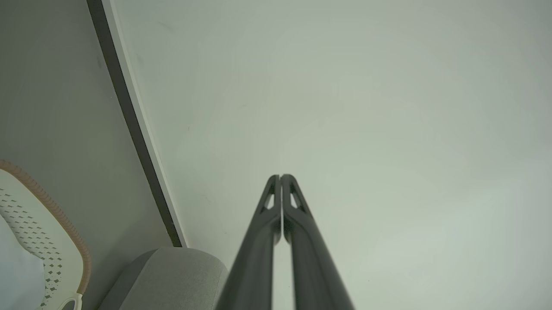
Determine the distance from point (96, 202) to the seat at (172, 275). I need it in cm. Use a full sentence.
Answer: The straight-line distance between point (96, 202) and the seat at (172, 275) is 28.9cm.
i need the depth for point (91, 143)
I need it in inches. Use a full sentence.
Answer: The camera sees point (91, 143) at a depth of 21.0in.
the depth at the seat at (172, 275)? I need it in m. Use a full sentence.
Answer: Relative to the camera, the seat at (172, 275) sits at a depth of 0.584m.
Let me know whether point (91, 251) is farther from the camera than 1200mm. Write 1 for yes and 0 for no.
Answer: 0
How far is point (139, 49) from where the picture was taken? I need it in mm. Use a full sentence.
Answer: From the lens, point (139, 49) is about 547mm away.
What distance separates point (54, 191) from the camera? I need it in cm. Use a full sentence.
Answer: Point (54, 191) lies at roughly 44.0cm from the camera.
